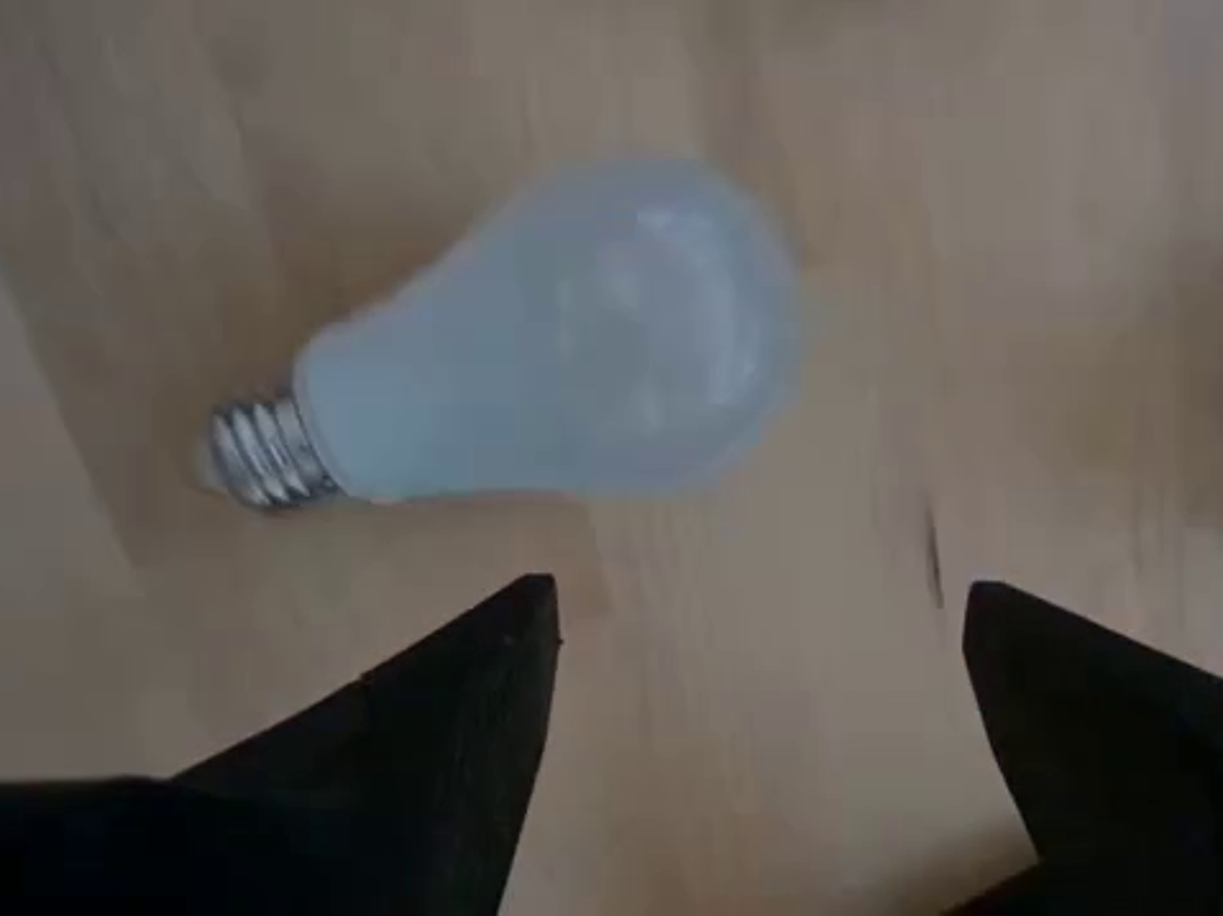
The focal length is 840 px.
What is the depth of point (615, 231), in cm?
12.4
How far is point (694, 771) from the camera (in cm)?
20.4
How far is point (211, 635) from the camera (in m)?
0.159
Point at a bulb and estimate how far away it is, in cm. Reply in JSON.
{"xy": [571, 364], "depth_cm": 12.4}
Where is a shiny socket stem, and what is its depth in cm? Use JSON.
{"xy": [259, 459], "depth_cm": 13.7}
